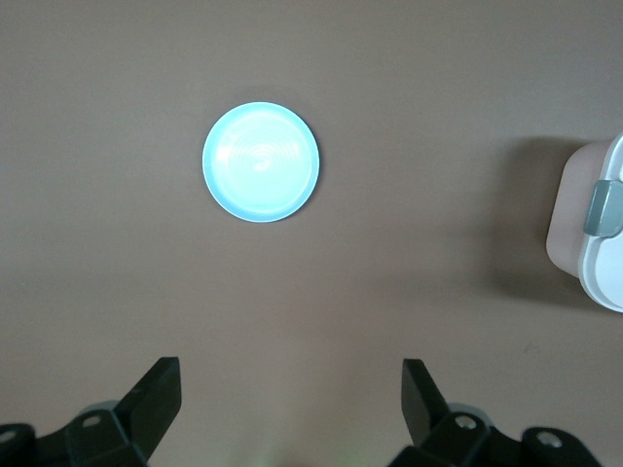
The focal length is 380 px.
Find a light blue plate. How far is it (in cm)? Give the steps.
Pixel: (260, 150)
Edge pixels: (260, 102), (260, 222)
Size in the image = 222 − 102 = 120 px
Physical size ≈ 18.6 cm
Depth = focal length × physical size / size in the image = 380 × 18.6 / 120 = 58.9 cm
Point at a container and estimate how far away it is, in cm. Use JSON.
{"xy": [585, 237], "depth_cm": 44.7}
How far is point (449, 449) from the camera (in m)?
0.09
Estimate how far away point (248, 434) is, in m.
0.68
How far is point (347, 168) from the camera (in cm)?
59.6
